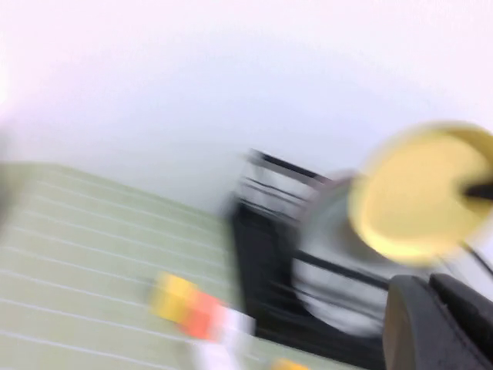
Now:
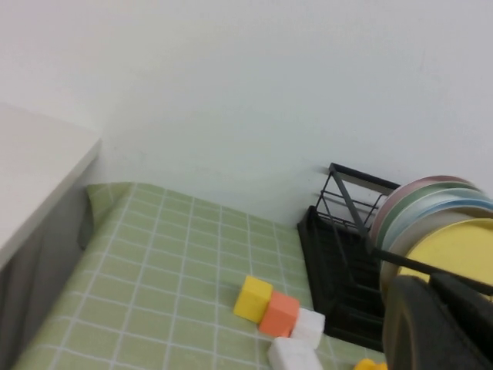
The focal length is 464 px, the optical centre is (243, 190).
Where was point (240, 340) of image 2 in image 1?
[157, 342]
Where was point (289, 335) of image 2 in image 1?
[210, 336]
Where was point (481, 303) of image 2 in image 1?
on the gripper
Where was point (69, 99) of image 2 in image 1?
out of view
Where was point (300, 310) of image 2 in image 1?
[221, 310]
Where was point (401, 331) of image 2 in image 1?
on the gripper
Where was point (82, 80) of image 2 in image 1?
out of view
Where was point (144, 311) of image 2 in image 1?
[55, 314]
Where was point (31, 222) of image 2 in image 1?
out of view
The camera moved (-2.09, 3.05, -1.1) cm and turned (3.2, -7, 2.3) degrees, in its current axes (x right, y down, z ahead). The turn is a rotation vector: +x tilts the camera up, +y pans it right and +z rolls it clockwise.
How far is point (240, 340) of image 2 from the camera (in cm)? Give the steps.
In image 1: (157, 342)
Lens distortion: small
Without the rotation = (157, 342) rotated by (-3.2, 7, -2.3) degrees = (220, 371)
Disparity in y = 371 - 340 = 31 px
Pixels from centre = 371 - 190 = 181 px
Depth = (focal length * move down - pixels from centre * move ahead) / disparity = (464 * 3.05 - 181 * (-1.1)) / 31 = (1415.2 - (-199.1)) / 31 = 1614.3 / 31 = 52.1 cm
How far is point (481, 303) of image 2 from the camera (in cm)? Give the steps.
In image 1: it moves with the camera, so can't triangulate
Depth by eye ~ 9.4 cm
